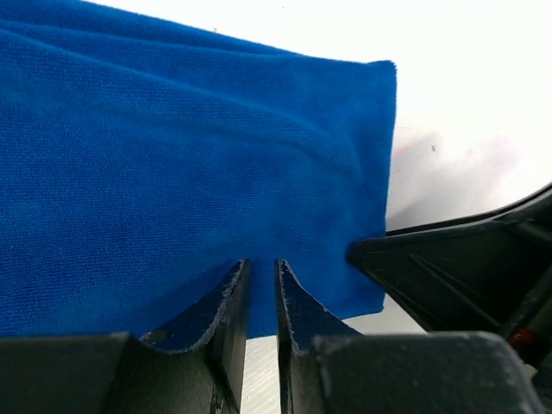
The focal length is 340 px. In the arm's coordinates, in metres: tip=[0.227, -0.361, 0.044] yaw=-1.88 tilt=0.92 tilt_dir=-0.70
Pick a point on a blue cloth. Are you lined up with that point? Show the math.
Blue cloth: at (171, 151)
Where the gripper would land if lowered vertically: (246, 258)
Offset right in the image ≈ -0.037 m
Offset up in the image ≈ 0.050 m
Image right, in the arm's axes = (cos(yaw), sin(yaw)) = (cos(-1.88), sin(-1.88)) = (-0.304, -0.953)
Image up, in the arm's axes = (-sin(yaw), cos(yaw)) = (0.953, -0.304)
Move = offset right × image right + offset up × image up = -0.037 × (-0.304, -0.953) + 0.050 × (0.953, -0.304) = (0.059, 0.020) m
Target = tip + move = (0.227, -0.361) + (0.059, 0.020) = (0.286, -0.341) m
Length of the move = √(0.059² + 0.020²) = 0.062 m
Lined up (within 0.02 m)? 0.062 ≥ 0.02, so no
